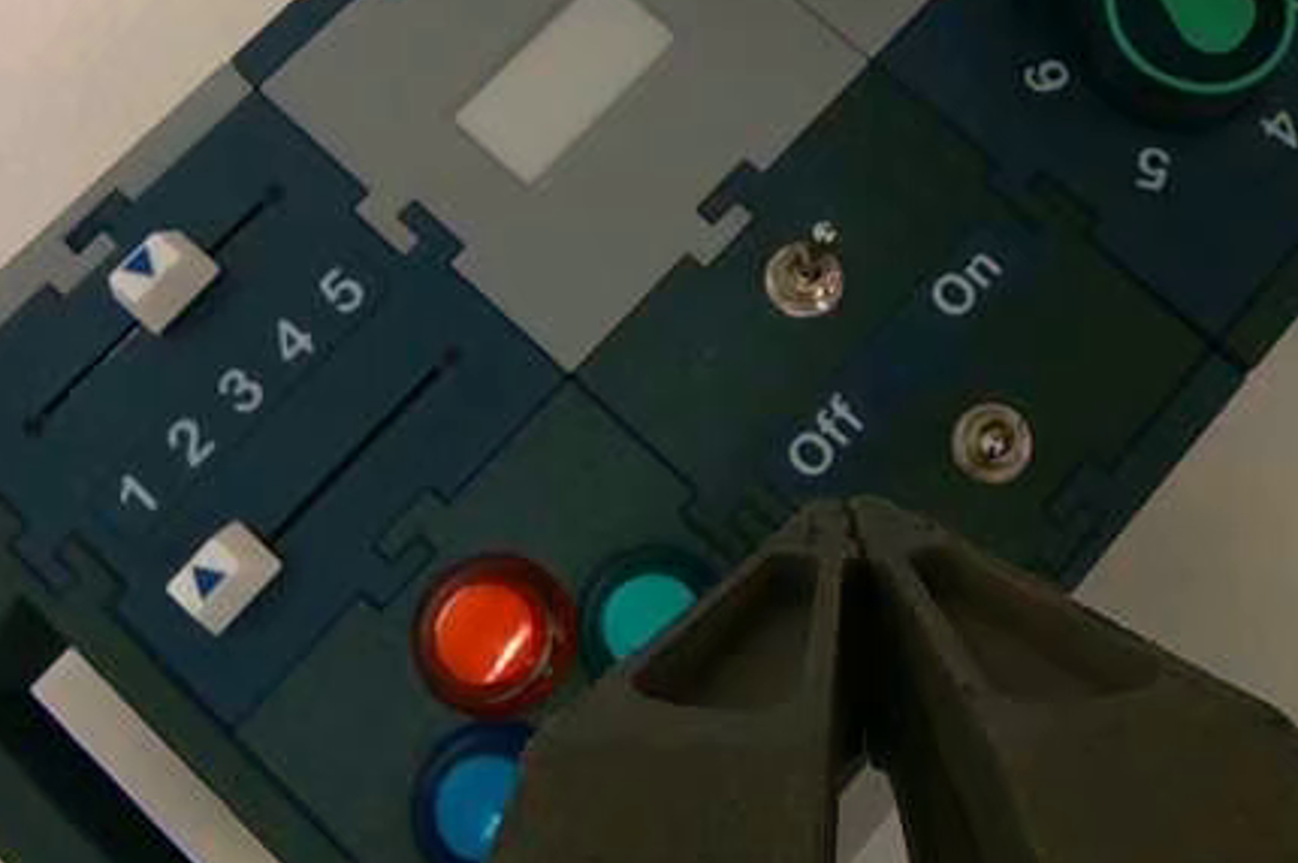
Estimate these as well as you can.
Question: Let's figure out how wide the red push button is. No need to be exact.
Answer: 3 cm

